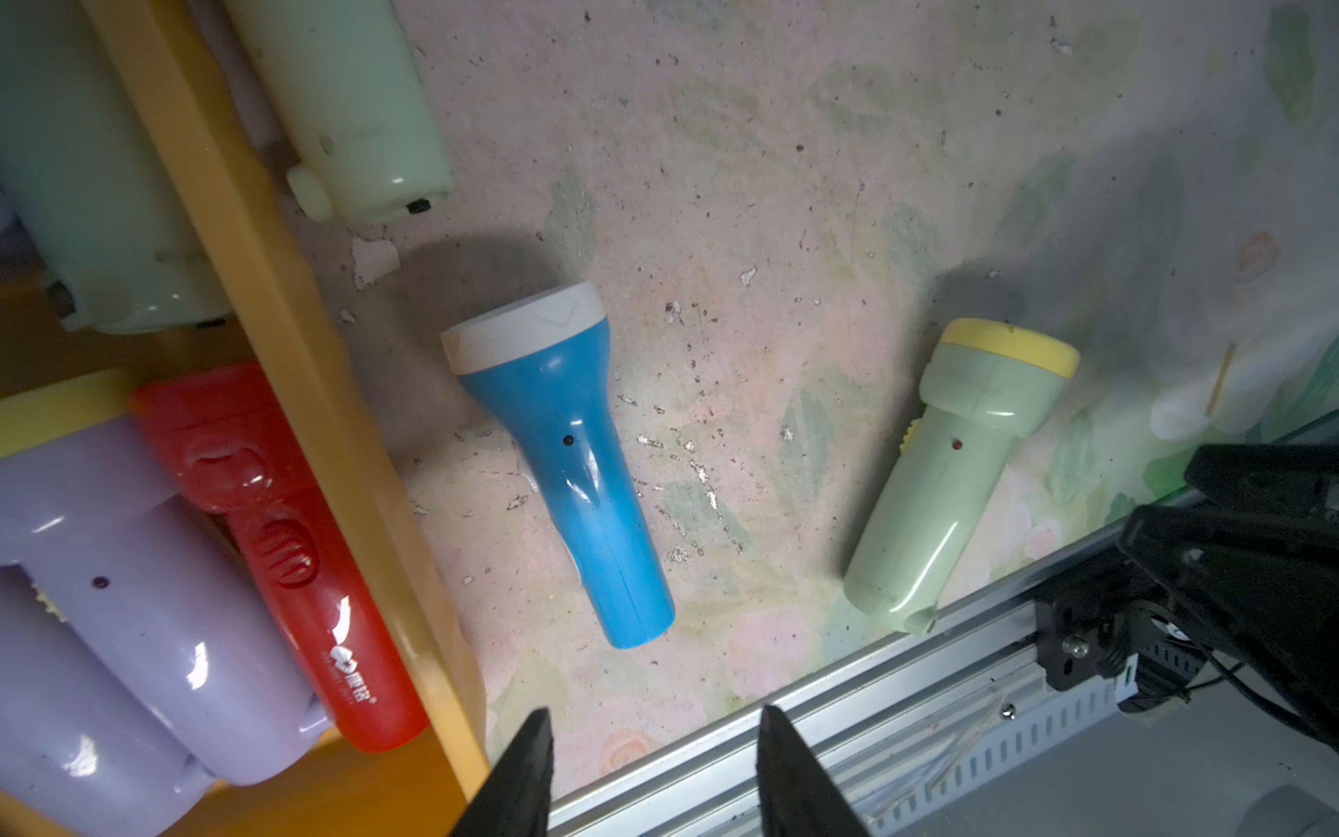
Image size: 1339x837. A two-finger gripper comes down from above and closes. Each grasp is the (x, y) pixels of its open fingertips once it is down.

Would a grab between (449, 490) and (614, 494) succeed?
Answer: No

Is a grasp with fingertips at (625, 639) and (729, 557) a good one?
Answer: No

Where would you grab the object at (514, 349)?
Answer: [[516, 496], [649, 442]]

